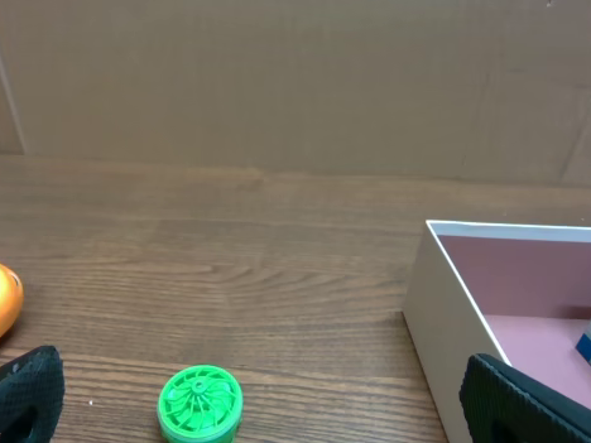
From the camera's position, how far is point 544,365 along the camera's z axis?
31.9cm

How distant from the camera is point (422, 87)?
1.800 feet

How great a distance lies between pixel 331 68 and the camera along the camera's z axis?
537 millimetres

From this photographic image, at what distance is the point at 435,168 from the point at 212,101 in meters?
0.331

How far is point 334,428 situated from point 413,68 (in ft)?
1.464

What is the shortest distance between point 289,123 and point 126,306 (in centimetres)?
34.2

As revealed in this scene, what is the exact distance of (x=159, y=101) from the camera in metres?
0.558

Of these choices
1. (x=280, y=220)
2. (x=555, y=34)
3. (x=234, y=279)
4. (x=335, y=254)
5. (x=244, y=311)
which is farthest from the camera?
(x=555, y=34)

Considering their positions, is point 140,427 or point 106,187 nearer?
point 140,427

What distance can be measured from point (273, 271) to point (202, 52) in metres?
0.314

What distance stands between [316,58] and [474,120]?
0.757 feet

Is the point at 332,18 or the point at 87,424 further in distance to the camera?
the point at 332,18

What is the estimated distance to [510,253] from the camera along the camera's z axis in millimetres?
334

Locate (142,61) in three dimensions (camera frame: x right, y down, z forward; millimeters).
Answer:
(-205, -214, 530)

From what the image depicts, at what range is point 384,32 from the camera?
51.4 centimetres

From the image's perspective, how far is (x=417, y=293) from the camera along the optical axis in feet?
1.062

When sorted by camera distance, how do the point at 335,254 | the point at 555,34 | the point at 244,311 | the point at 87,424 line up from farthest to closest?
1. the point at 555,34
2. the point at 335,254
3. the point at 244,311
4. the point at 87,424

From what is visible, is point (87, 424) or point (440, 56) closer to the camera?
point (87, 424)

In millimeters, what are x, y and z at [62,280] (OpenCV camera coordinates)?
(-215, 55, 362)

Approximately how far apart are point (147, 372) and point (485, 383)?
253 millimetres

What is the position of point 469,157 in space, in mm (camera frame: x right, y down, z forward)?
(245, -92, 599)

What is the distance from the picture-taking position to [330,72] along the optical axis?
0.539m

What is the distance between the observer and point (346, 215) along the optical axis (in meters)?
0.502
